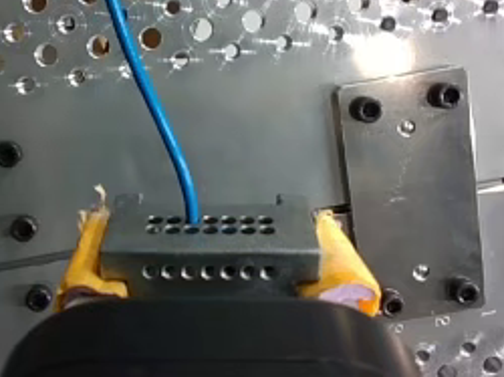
Operator: For a two-finger grasp, how wide is the bolted dark plate? Report lengths in inches. Just the number.
Robot: 2.0
Operator: Depth estimate for the bolted dark plate, please. Report lengths in inches. Just the number.
Robot: 9.5
